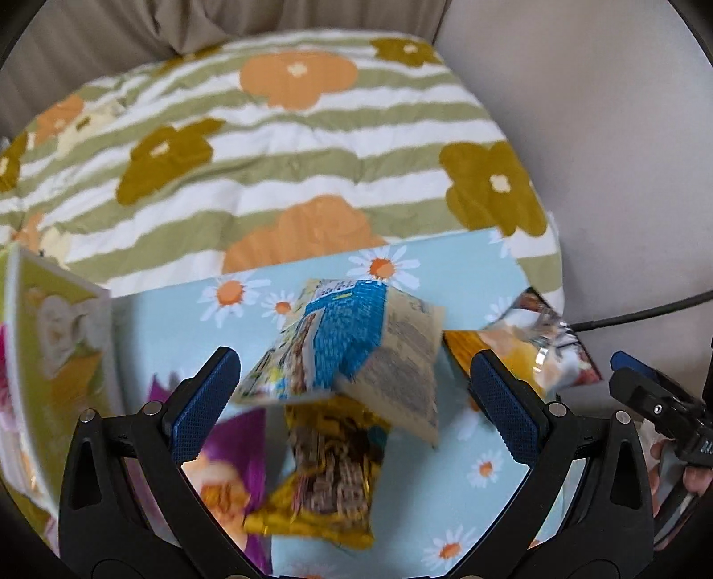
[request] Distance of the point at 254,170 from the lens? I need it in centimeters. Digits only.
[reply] 44.7
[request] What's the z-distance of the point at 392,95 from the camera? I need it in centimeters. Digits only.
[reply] 54.1
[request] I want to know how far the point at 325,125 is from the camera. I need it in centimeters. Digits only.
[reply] 50.7
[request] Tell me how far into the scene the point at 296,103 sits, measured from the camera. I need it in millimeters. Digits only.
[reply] 511
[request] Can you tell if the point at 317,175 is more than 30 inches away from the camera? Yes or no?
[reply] no
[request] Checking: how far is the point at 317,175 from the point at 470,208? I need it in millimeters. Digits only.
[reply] 294
